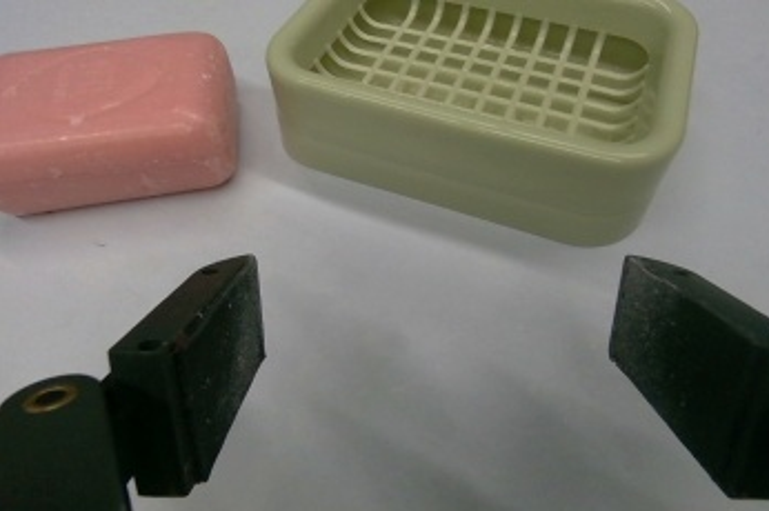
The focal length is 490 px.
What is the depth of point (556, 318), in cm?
13.2
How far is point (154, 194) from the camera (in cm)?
15.3
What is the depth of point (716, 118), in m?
0.173
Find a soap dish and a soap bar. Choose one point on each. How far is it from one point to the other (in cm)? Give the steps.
Soap dish: at (474, 132), depth: about 12.7 cm
Soap bar: at (98, 123), depth: about 13.7 cm
Gap in the image plane: about 10.6 cm
Depth gap = 13.7 - 12.7 = 1.0 cm
Total distance = sqrt(gap in the image plane^2 + depth gap^2) = sqrt(10.6^2 + 1.0^2) = 10.6 cm
